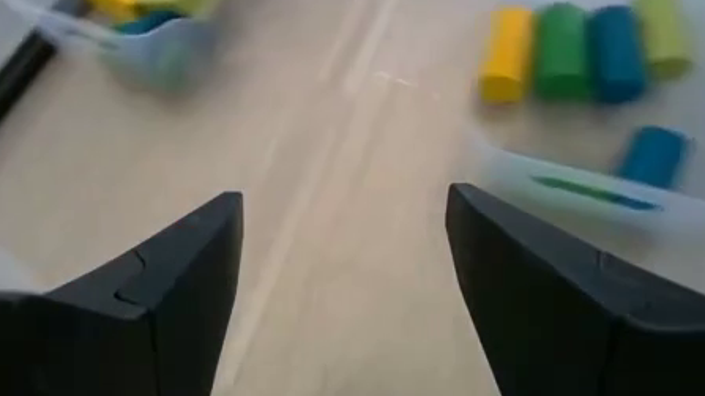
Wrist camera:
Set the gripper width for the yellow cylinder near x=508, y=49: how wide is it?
3 centimeters
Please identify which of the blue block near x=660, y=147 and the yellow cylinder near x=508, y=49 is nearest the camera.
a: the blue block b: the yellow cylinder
a: the blue block
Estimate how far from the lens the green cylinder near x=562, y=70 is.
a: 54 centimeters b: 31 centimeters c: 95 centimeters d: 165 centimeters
b: 31 centimeters
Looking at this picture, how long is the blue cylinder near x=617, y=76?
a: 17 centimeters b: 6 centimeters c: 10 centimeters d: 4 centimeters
b: 6 centimeters
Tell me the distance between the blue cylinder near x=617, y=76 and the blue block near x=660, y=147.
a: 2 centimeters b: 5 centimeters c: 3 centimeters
b: 5 centimeters
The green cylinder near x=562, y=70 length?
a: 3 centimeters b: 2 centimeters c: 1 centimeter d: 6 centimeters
d: 6 centimeters
